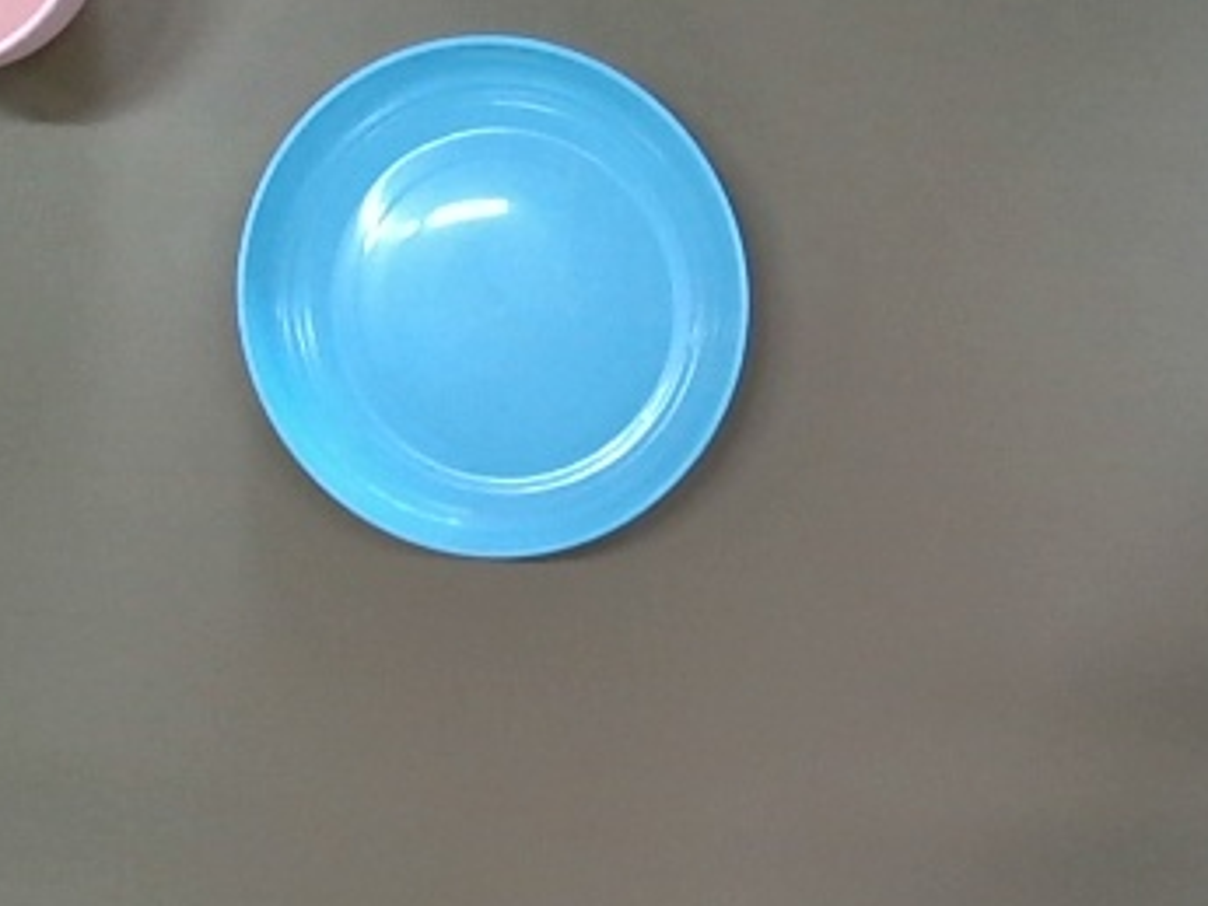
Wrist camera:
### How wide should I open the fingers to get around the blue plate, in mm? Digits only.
202

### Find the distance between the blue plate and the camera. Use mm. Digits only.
542

